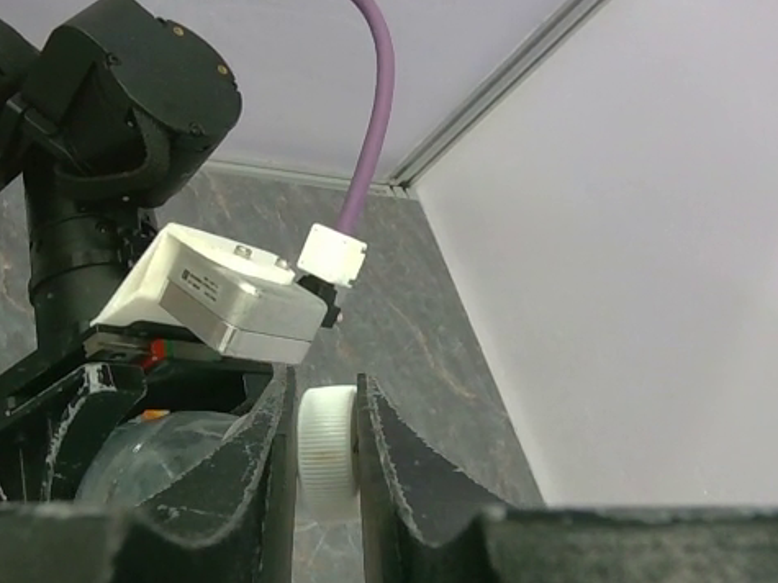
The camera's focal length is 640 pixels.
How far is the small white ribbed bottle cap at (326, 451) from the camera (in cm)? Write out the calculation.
True span ≈ 3.1 cm
Endpoints: (325, 387), (329, 523)
Apparent span = √((329 − 325)² + (523 − 387)²) = 136 px
Depth = focal length × true span / apparent span = 640 × 3.1 / 136 = 14.6 cm
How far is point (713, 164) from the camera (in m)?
0.739
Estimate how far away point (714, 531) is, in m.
0.033
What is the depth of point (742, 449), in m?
0.716
